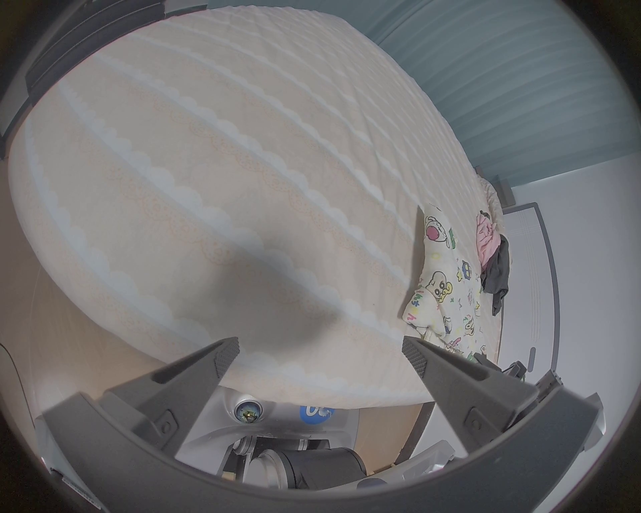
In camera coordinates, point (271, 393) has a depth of 0.126 m.
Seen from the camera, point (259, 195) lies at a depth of 0.137 m.
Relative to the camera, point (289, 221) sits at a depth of 0.149 m.
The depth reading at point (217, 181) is 0.119 m.
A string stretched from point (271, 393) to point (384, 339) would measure 0.138 m.
